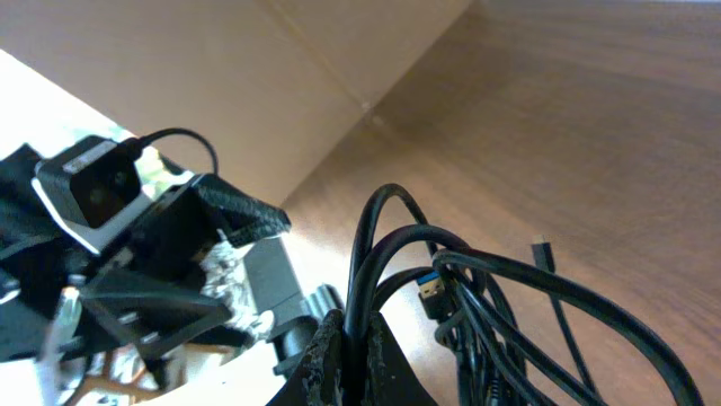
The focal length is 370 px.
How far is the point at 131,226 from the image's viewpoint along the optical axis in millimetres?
245

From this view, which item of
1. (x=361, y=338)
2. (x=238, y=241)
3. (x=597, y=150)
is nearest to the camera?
(x=361, y=338)

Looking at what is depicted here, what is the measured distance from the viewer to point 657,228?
0.423 meters

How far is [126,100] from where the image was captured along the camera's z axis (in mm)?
741

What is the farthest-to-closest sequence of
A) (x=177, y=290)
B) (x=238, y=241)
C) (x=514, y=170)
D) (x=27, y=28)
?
(x=27, y=28), (x=514, y=170), (x=238, y=241), (x=177, y=290)

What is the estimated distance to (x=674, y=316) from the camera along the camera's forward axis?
0.373 metres

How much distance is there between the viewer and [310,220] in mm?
874

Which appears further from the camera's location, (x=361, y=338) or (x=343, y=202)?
(x=343, y=202)

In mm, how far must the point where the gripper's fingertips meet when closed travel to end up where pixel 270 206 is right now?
179

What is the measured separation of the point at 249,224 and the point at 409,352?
36.3 cm

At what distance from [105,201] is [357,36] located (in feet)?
2.523

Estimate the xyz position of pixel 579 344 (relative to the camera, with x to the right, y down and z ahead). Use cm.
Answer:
(25.1, 16.2, 41.0)

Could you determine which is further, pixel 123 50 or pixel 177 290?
pixel 123 50

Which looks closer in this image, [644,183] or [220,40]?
[644,183]

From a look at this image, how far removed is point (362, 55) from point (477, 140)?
0.387 m

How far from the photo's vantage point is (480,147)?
66.2cm

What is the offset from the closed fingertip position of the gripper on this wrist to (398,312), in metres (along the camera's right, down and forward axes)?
(0.065, 0.143, 0.490)

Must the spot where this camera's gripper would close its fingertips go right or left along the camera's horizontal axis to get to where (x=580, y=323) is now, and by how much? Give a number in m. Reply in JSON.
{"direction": "right", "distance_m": 0.259}

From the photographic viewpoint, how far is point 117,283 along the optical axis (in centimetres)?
20.5

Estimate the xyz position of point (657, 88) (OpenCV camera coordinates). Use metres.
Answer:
(0.423, -0.159, 0.511)

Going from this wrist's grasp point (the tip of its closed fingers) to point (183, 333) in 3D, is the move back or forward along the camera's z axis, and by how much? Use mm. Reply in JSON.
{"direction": "forward", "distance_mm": 123}

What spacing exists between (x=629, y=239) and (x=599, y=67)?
31.6cm

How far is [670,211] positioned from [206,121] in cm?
83.4

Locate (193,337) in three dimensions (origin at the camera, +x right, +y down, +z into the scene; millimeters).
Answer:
(-98, 81, 216)

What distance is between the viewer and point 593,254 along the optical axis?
0.451m

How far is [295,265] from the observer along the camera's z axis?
2.684 ft

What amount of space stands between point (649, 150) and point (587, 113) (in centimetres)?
11.3
